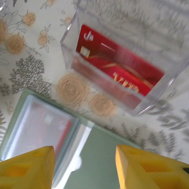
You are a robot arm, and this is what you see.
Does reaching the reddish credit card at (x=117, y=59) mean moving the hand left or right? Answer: Right
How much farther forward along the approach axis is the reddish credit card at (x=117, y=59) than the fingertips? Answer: About 0.070 meters
